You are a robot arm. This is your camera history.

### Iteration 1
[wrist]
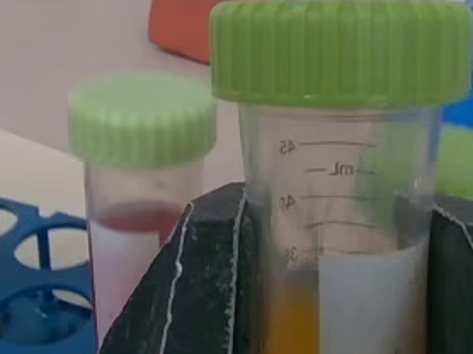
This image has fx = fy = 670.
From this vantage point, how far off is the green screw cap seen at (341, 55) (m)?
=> Depth: 0.071m.
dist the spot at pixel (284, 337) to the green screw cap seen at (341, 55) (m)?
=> About 0.036m, straight-line.

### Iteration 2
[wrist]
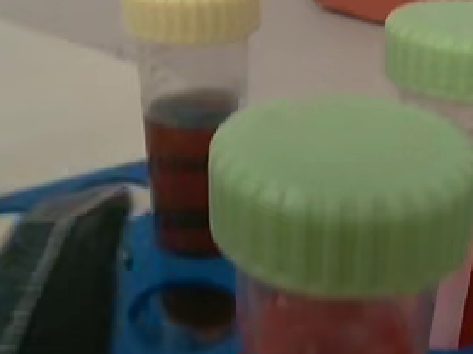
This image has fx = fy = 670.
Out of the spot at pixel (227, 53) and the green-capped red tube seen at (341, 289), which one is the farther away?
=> The spot at pixel (227, 53), I'd say.
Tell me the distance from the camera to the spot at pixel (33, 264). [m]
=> The camera is 0.072m from the spot at pixel (33, 264).
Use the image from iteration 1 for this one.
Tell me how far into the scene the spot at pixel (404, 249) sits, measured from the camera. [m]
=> I'd estimate 0.080m.
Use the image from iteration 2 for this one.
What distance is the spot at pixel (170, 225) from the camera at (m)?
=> Its depth is about 0.187m.
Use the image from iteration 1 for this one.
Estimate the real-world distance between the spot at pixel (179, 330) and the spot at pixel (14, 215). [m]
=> approx 0.213m
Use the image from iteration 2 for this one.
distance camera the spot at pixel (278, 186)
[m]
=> I'd estimate 0.079m.
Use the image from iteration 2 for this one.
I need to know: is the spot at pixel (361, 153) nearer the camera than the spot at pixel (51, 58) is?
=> Yes.
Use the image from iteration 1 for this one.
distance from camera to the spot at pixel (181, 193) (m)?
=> Looks like 0.156m.
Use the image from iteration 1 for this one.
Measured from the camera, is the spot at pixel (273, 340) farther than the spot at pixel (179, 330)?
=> Yes.
